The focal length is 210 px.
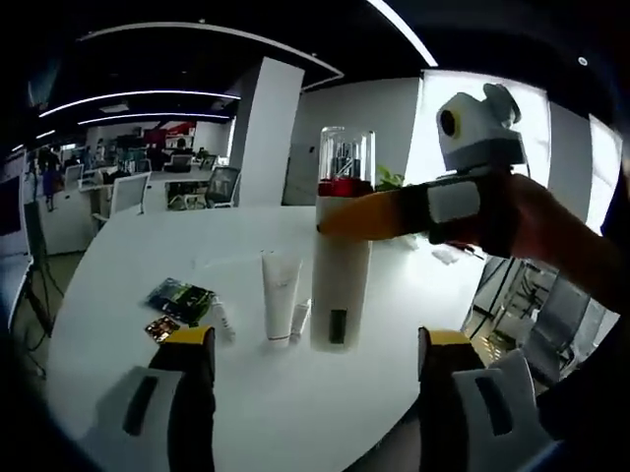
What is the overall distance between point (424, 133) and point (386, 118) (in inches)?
23.69

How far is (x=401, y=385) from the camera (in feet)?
0.90

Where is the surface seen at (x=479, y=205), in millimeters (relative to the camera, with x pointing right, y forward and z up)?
(97, 96, 19)

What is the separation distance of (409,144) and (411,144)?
29 mm

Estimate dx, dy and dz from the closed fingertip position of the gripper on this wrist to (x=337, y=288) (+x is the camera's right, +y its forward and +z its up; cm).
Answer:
(1.5, 1.4, 1.5)

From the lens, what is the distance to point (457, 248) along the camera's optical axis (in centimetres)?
114.9

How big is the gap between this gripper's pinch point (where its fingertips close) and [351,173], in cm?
9.6

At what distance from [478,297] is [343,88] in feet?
12.18

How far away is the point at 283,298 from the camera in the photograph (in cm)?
29.1

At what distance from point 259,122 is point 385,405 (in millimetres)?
3095

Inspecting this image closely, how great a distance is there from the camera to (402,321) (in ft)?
1.49

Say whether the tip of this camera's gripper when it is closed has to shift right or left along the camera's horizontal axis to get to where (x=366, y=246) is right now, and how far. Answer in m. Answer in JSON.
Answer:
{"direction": "right", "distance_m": 0.034}

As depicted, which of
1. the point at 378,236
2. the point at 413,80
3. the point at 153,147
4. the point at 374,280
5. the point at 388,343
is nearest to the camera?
the point at 378,236

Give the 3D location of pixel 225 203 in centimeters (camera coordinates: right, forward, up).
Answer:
(-93.8, 192.4, 33.4)

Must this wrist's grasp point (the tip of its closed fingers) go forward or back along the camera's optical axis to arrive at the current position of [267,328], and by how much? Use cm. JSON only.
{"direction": "forward", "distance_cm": 19.1}

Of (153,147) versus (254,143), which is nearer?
(254,143)

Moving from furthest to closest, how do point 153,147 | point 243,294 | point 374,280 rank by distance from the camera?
point 153,147
point 374,280
point 243,294

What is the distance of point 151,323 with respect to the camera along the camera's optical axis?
28.5 cm

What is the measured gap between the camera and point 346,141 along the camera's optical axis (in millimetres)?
131

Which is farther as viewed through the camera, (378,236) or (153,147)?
(153,147)

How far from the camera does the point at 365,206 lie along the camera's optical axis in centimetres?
11.5

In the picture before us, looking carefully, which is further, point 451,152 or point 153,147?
point 153,147

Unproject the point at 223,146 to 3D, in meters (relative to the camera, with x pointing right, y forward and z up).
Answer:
(-2.700, 5.049, 2.560)

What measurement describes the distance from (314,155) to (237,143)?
131.4cm

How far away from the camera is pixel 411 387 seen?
0.27m

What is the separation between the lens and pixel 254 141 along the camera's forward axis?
2.59 metres

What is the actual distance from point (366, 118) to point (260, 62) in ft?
6.03
